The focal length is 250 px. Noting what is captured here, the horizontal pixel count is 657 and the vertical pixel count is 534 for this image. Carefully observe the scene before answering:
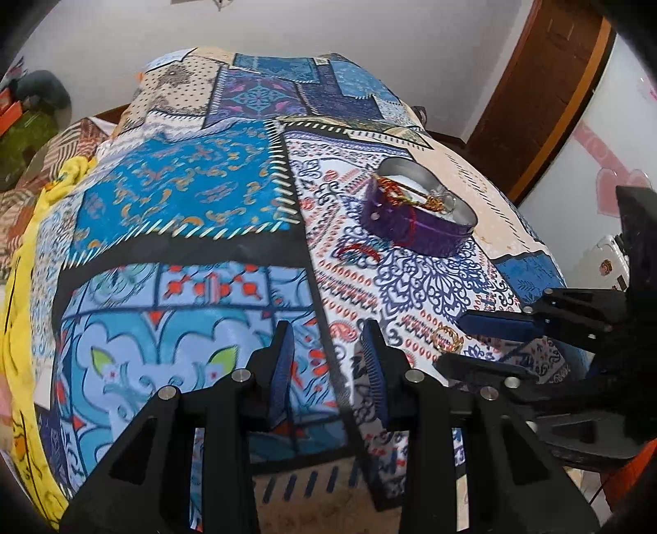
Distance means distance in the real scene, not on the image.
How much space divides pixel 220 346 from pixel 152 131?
403 millimetres

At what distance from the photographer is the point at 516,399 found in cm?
8.0

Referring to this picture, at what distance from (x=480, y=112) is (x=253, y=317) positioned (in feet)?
7.763

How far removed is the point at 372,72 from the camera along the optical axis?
1.247 metres

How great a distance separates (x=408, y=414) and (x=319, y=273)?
4.54 inches

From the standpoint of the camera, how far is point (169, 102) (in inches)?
13.37

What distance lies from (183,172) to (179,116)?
285 mm

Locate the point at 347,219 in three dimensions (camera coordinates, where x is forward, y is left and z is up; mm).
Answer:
(190, -14, 34)

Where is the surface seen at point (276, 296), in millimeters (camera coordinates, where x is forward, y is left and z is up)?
(146, 31, -19)

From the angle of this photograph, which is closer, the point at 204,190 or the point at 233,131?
the point at 204,190

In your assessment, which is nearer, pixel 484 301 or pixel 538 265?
pixel 484 301

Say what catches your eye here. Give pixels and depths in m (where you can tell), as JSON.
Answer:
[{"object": "brown door", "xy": [546, 86]}, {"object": "yellow cloth", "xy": [25, 255]}, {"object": "patchwork bedspread", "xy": [185, 214], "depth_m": 0.163}]

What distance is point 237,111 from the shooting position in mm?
389

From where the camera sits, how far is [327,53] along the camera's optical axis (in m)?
1.073

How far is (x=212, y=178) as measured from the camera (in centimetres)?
20.3

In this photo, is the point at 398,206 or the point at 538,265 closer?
the point at 398,206

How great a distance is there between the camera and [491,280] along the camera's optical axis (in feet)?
0.603

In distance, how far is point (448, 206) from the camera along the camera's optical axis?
19.6 cm
